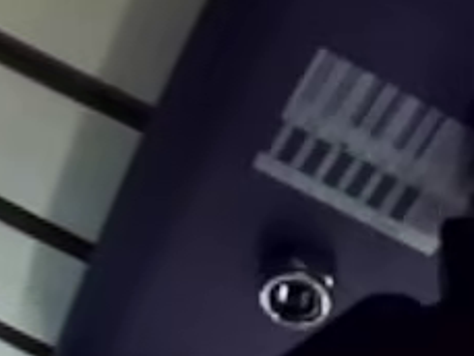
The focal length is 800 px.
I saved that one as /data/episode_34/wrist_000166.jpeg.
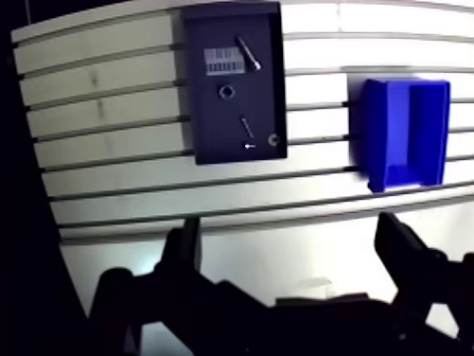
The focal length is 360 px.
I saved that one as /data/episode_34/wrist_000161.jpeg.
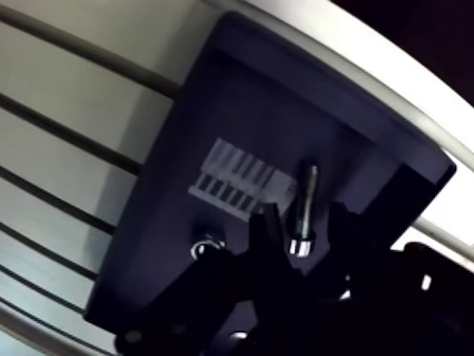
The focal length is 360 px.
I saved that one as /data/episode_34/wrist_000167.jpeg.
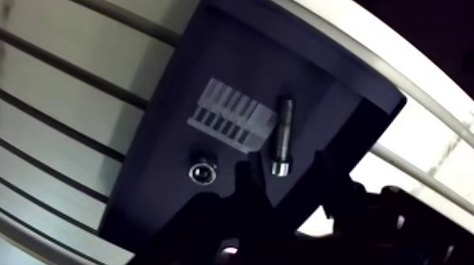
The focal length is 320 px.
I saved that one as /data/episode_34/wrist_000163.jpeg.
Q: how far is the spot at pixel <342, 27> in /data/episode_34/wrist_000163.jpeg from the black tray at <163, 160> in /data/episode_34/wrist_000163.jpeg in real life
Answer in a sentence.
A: They're about 14.6 centimetres apart.
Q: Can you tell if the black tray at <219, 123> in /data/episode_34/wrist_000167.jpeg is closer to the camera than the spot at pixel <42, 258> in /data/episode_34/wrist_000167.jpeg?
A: yes
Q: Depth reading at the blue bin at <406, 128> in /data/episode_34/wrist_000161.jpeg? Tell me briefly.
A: Around 51.2 centimetres.
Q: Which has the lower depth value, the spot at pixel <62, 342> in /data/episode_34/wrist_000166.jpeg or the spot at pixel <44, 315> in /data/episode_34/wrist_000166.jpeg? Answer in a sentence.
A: The spot at pixel <62, 342> in /data/episode_34/wrist_000166.jpeg is closer.
